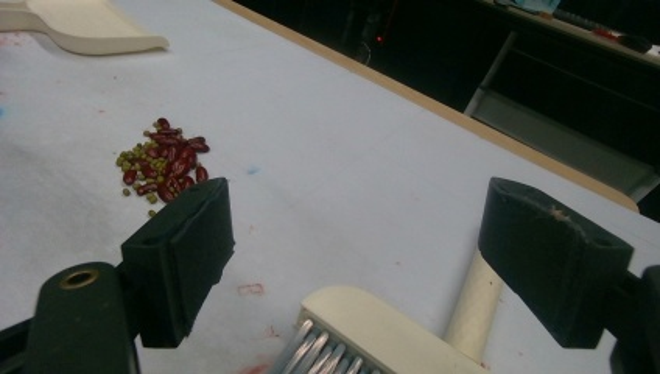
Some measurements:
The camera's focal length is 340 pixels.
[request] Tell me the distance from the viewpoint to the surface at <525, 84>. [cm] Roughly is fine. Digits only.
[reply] 147
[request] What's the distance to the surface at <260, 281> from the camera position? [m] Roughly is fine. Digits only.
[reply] 0.20
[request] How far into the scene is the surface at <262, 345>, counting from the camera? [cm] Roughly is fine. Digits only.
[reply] 17
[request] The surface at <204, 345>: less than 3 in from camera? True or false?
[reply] false
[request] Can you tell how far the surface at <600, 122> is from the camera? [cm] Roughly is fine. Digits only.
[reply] 137
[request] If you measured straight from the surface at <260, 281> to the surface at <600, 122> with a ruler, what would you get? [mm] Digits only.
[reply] 1668
